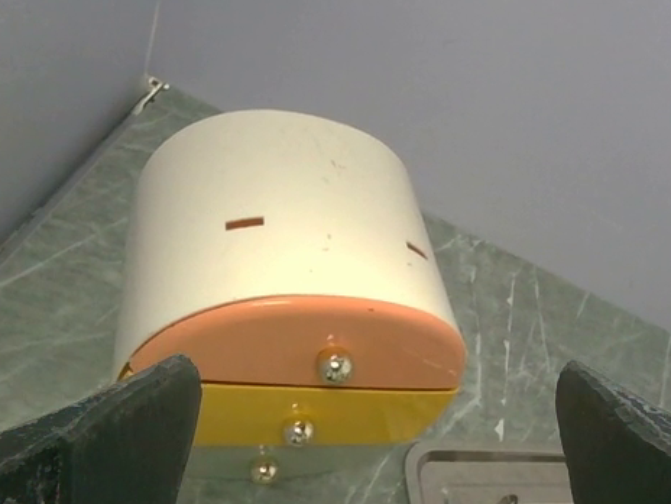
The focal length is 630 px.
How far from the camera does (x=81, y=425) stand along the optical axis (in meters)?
0.100

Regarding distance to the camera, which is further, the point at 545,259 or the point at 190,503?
the point at 545,259

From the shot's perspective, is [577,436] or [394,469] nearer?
[577,436]

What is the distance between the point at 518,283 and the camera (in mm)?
817

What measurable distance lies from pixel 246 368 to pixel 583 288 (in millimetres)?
641

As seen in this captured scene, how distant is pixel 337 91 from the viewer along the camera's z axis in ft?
2.552

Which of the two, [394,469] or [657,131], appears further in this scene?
[657,131]

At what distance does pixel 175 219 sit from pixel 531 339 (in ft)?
1.681

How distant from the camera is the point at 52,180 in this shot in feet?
2.243

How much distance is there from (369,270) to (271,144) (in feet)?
0.378

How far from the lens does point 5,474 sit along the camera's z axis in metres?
0.080

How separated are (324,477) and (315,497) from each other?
0.068 feet

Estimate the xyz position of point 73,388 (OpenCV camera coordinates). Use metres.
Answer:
(-0.212, 0.112, 0.525)

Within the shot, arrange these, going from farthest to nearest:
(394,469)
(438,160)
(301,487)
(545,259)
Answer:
(545,259) > (438,160) > (394,469) > (301,487)

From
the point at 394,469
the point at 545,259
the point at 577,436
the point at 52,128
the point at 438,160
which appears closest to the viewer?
the point at 577,436

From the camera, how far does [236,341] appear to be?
34.9 cm

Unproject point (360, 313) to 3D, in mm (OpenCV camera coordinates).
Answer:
(15, 35, 351)

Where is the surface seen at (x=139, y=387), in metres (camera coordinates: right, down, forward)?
(-0.036, 0.026, 0.120)

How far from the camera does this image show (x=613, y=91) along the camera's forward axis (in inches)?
27.00

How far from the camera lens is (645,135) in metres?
0.706

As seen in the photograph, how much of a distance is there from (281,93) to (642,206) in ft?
1.567

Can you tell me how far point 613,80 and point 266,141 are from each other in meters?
0.452

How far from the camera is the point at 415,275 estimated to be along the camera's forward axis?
1.281ft
